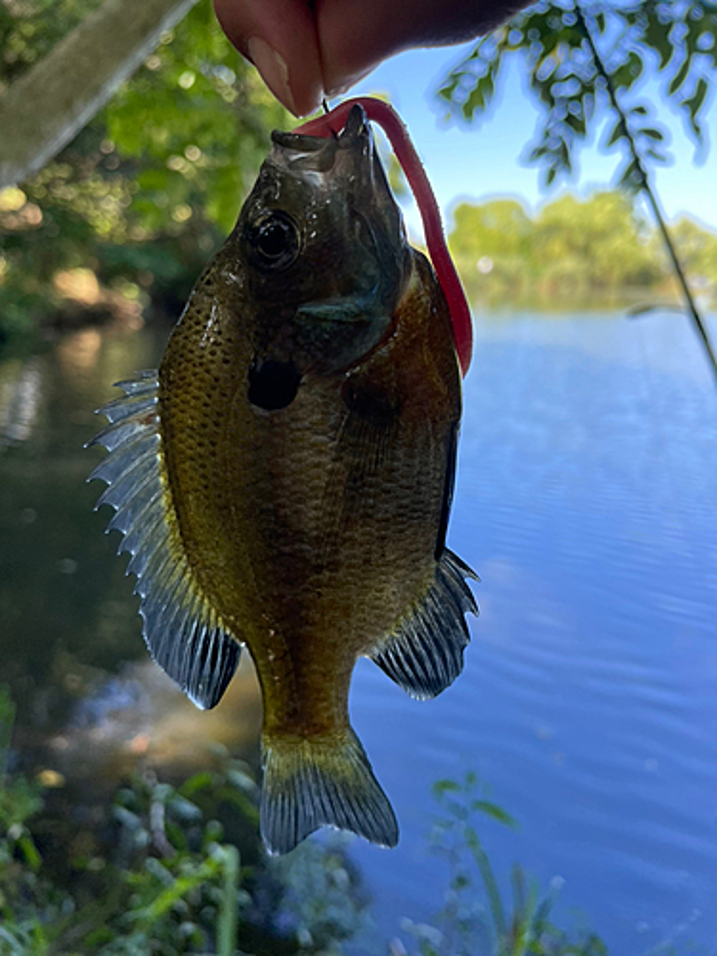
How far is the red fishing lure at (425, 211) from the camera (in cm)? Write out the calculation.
Edges: (306, 121), (471, 361)
Physical size ~ 5.9 cm
Size in pixels = sqrt((471 - 306)**2 + (361 - 121)**2) = 291 px
Focal length ~ 700 px
Depth = focal length * physical size / size in pixels = 700 * 5.9 / 291 = 14.2 cm
